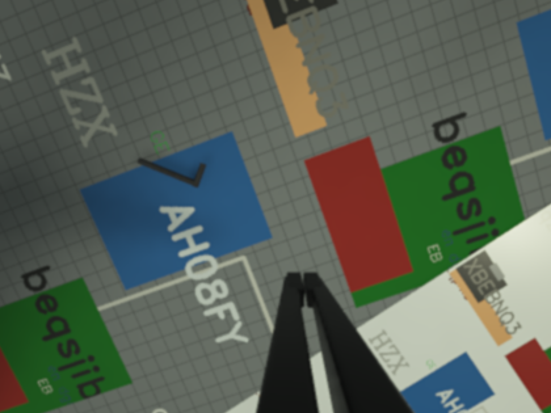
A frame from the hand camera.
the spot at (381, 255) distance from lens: 22 cm
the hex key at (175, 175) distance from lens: 22 cm
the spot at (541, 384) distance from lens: 23 cm
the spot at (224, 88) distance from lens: 21 cm
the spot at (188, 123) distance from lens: 22 cm
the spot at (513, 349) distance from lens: 23 cm
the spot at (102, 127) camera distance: 22 cm
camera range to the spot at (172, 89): 21 cm
